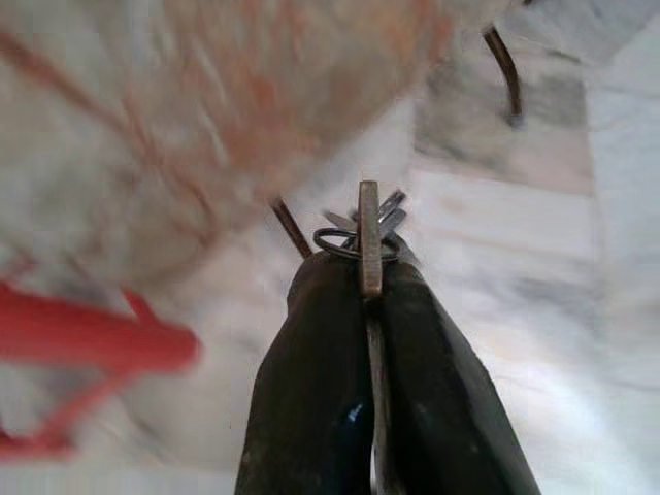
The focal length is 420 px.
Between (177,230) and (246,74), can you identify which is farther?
(177,230)

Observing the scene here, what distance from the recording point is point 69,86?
1.028 ft

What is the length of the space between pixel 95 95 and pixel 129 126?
1.65 inches

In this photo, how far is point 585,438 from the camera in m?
0.593

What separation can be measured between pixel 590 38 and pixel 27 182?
94.7 centimetres

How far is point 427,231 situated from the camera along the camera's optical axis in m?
0.768

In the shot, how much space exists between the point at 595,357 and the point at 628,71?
532mm

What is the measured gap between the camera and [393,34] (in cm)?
49.6

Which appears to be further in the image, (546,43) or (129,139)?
(546,43)

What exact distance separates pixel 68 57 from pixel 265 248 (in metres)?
0.541

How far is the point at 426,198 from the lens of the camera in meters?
0.792

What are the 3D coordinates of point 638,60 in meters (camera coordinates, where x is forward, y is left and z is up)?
(0.768, -0.577, 0.337)

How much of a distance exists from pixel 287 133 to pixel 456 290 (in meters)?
0.403

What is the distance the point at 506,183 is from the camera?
779 mm

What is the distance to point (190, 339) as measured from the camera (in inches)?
31.14

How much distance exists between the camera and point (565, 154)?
77.5cm

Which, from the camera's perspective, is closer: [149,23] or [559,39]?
[149,23]

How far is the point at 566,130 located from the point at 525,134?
0.073 metres

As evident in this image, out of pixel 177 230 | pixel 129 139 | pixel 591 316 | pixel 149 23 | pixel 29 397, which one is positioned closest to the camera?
pixel 149 23

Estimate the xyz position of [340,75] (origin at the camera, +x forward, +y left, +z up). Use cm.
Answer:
(49.2, -1.5, 19.7)

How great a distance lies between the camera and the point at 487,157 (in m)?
0.802

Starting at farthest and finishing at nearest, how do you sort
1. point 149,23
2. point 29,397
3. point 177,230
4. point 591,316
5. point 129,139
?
point 29,397
point 591,316
point 177,230
point 129,139
point 149,23

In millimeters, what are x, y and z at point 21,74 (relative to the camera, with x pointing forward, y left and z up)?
(289, 214, 116)
